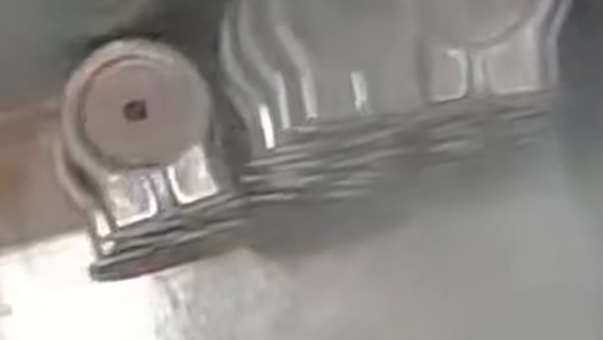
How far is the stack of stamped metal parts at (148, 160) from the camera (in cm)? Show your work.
Edge pixels: (111, 41), (174, 265)
Actual span ≈ 16.0 cm
Apparent span = √((174 − 111)² + (265 − 41)²) = 233 px
Focal length ≈ 1240 px
Distance = focal length × actual span / apparent span = 1240 × 16.0 / 233 = 85.2 cm
